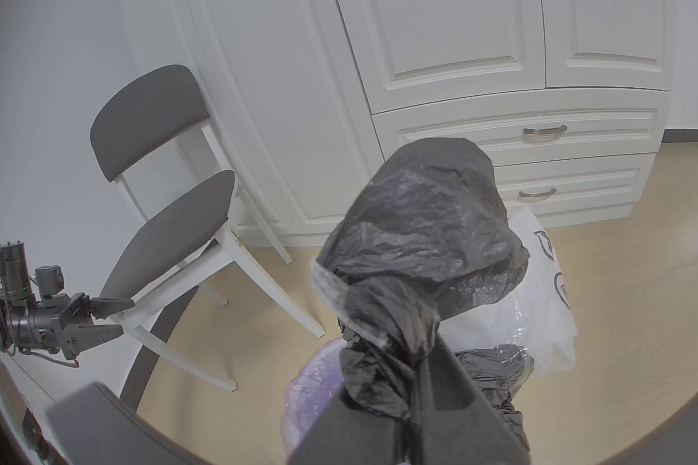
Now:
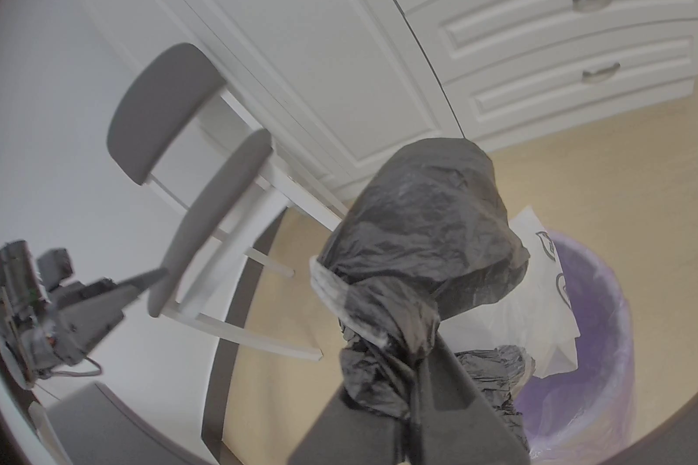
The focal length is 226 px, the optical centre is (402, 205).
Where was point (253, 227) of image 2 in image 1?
[199, 273]
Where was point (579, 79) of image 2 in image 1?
[514, 197]
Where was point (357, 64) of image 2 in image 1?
[324, 144]
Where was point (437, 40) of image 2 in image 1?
[395, 144]
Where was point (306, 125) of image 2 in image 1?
[270, 177]
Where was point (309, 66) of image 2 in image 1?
[283, 131]
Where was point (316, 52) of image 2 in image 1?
[291, 122]
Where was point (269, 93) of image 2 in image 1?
[244, 140]
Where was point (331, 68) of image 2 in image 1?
[301, 140]
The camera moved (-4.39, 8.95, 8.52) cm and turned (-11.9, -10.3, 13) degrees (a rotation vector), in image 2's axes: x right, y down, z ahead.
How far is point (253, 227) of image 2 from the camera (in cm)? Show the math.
Match in image 1: (199, 273)
Lens distortion: too large to triangulate
Depth ≈ 31.8 cm
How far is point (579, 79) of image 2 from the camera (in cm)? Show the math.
Match in image 1: (514, 197)
Lens distortion: too large to triangulate
Depth ≈ 42.3 cm
